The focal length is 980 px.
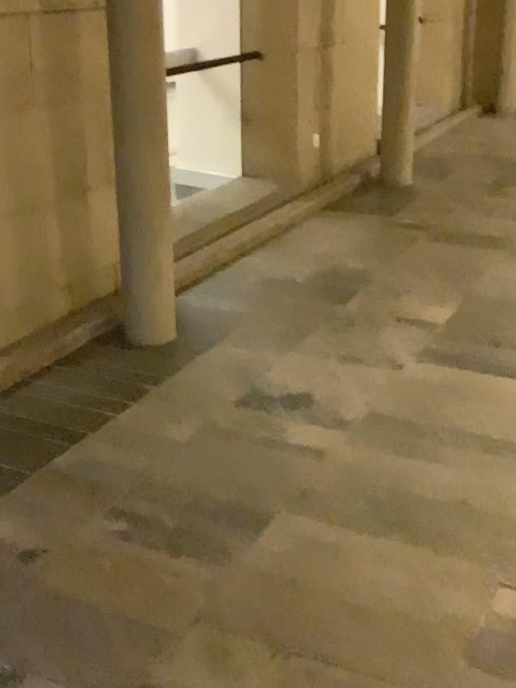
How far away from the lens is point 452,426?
3.33 meters

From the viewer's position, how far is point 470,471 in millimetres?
3043

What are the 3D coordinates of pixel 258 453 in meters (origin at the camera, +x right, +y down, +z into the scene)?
(0.00, 0.34, 3.14)

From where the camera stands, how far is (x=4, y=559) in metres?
2.58

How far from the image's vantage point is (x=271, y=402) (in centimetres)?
349

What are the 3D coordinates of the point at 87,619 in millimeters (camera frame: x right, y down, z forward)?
(-404, 648, 2360)

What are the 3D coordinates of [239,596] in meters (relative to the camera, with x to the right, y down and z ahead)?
(-0.05, 0.61, 2.46)

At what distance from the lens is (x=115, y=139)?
3.91 m

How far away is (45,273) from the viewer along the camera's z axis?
420cm

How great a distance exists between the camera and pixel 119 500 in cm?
287

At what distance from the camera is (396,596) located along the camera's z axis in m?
2.46

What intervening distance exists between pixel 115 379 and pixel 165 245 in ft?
1.92

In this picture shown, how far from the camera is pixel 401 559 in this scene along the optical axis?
103 inches
